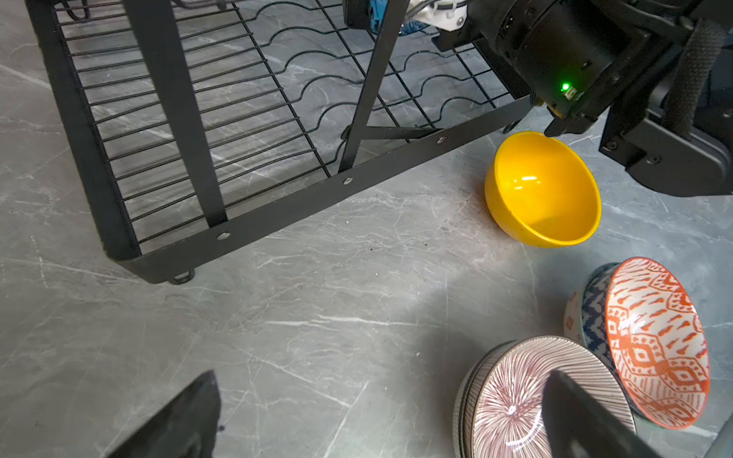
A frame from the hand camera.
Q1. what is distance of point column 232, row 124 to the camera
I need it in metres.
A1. 0.320 m

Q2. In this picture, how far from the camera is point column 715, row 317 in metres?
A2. 0.362 m

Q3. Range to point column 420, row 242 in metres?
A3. 0.320 m

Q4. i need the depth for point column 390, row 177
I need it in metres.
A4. 0.319 m

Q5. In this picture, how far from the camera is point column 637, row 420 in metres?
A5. 0.304 m

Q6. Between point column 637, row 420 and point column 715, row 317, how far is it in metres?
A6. 0.170 m

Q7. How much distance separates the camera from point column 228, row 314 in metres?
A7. 0.268 m

